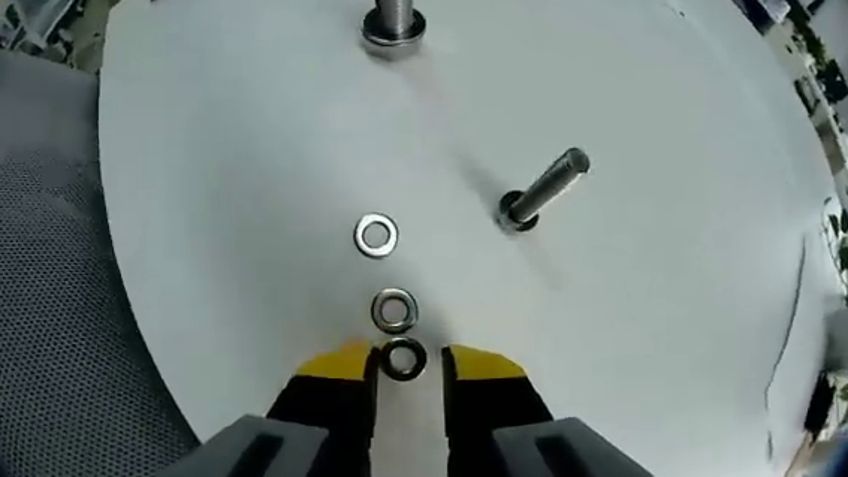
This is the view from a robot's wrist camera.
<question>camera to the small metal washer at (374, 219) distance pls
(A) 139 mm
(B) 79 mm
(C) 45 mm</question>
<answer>A</answer>
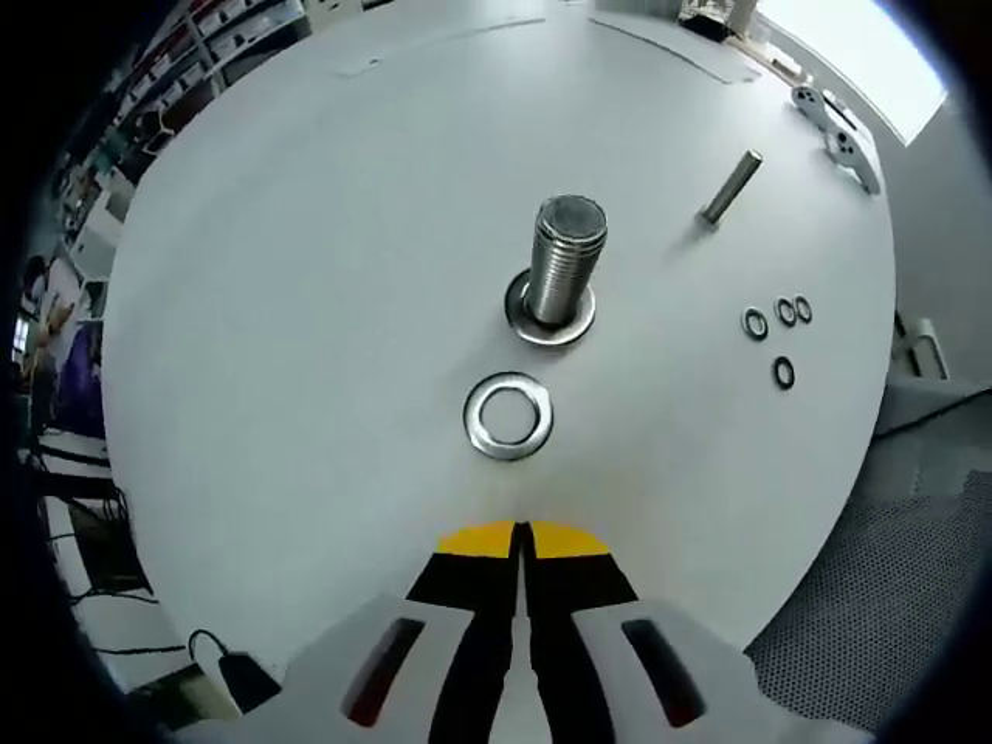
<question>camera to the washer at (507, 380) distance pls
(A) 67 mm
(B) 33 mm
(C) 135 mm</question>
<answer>C</answer>
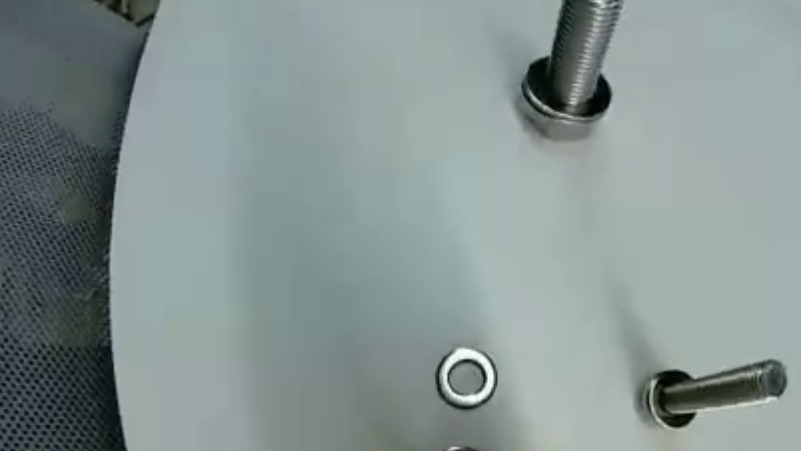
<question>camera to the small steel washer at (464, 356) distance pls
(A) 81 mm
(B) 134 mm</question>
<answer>B</answer>
